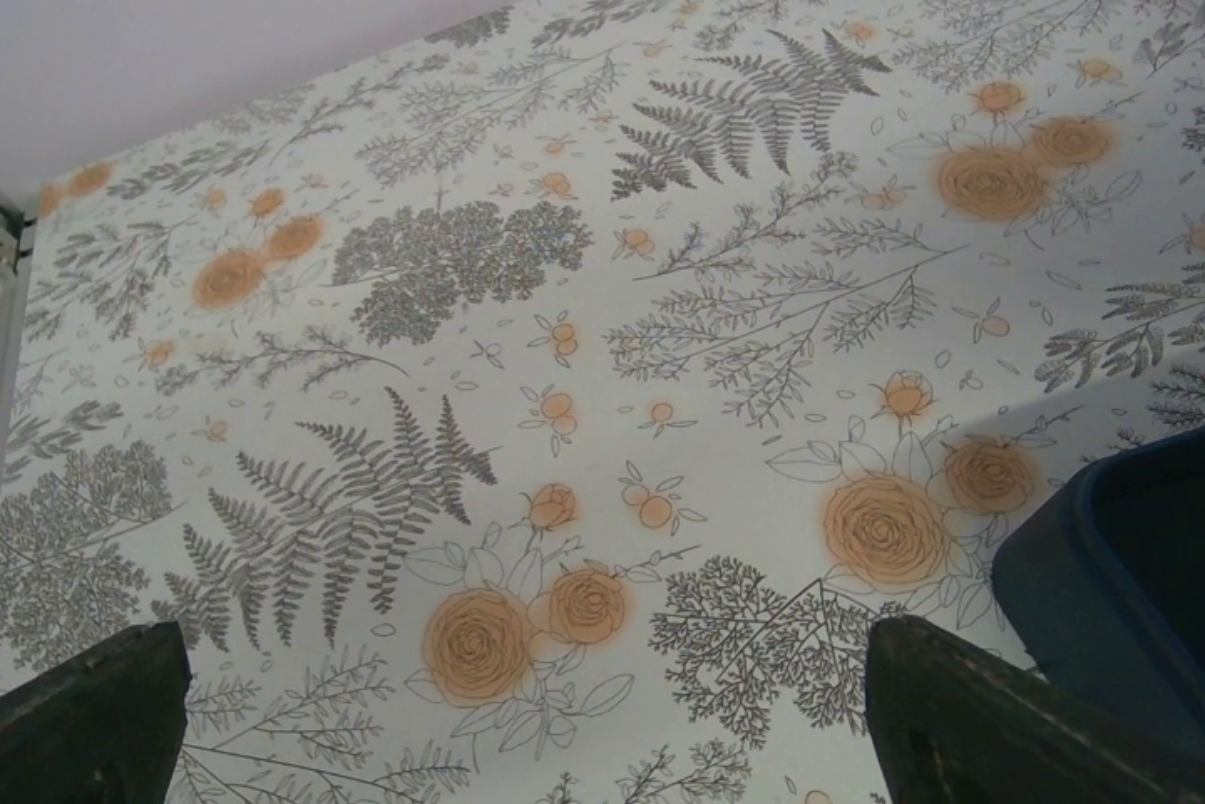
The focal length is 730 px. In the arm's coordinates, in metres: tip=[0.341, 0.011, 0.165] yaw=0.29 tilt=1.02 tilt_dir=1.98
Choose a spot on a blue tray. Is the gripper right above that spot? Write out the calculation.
Blue tray: pixel (1103, 568)
Spot straight below the gripper: (621, 781)
Error right in the image ≈ 0.126 m
Error up in the image ≈ 0.038 m
Image right, in the arm's axes = (cos(yaw), sin(yaw)) = (cos(0.29), sin(0.29)) = (0.958, 0.286)
Image up, in the arm's axes = (-sin(yaw), cos(yaw)) = (-0.286, 0.958)
Move = error right × image right + error up × image up = 0.126 × (0.958, 0.286) + 0.038 × (-0.286, 0.958) = (0.110, 0.072) m
Goal = tip + move = (0.341, 0.011) + (0.110, 0.072) = (0.451, 0.083) m
Distance to move = √(0.110² + 0.072²) = 0.131 m
Lined up (within 0.02 m)? 0.131 ≥ 0.02, so no
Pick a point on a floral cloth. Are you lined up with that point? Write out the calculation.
Floral cloth: pixel (581, 350)
Spot straight below the gripper: (621, 781)
Error right in the image ≈ -0.003 m
Error up in the image ≈ 0.164 m
Image right, in the arm's axes = (cos(yaw), sin(yaw)) = (cos(0.29), sin(0.29)) = (0.958, 0.286)
Image up, in the arm's axes = (-sin(yaw), cos(yaw)) = (-0.286, 0.958)
Move = error right × image right + error up × image up = -0.003 × (0.958, 0.286) + 0.164 × (-0.286, 0.958) = (-0.050, 0.156) m
Goal = tip + move = (0.341, 0.011) + (-0.050, 0.156) = (0.291, 0.167) m
Distance to move = √((-0.050)² + 0.156²) = 0.164 m
Lined up (within 0.02 m)? 0.164 ≥ 0.02, so no
